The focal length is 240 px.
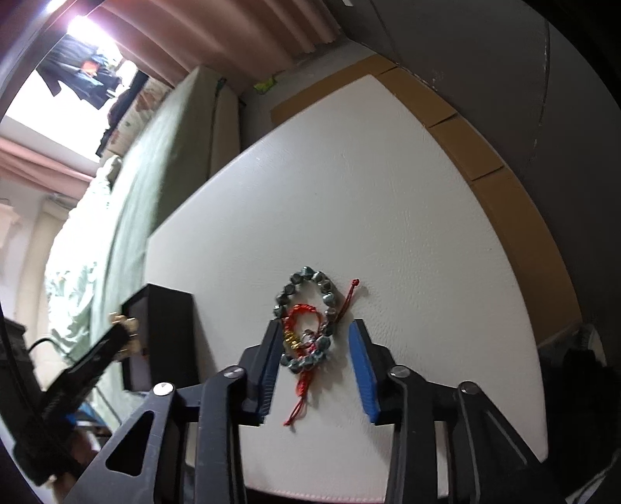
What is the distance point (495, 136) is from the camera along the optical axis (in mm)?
443

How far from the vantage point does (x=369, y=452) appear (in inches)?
4.46

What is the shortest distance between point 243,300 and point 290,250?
0.200 ft

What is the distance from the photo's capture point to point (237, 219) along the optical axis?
0.232m

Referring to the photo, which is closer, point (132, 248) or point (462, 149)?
point (132, 248)

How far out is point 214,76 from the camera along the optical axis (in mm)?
961

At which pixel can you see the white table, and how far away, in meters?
[388, 186], 0.155 meters

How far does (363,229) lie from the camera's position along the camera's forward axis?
0.158m

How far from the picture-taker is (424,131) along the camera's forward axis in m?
0.148

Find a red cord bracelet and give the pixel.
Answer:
(304, 310)

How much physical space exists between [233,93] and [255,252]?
4.899ft

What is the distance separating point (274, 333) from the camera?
0.325ft

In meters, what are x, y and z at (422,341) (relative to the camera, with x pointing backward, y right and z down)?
(-0.120, 0.061, 0.042)

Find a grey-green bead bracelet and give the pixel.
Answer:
(329, 299)

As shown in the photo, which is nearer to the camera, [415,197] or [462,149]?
[415,197]

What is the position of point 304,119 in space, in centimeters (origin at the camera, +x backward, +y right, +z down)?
(-22.1, -1.0, -15.6)

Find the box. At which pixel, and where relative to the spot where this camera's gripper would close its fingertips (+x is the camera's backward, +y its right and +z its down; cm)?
(167,330), offset (-6.9, -14.5, 2.6)

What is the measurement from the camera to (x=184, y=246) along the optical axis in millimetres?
277

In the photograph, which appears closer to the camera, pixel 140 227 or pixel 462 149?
pixel 140 227

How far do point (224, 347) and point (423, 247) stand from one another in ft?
0.593

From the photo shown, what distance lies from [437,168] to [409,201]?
33 mm
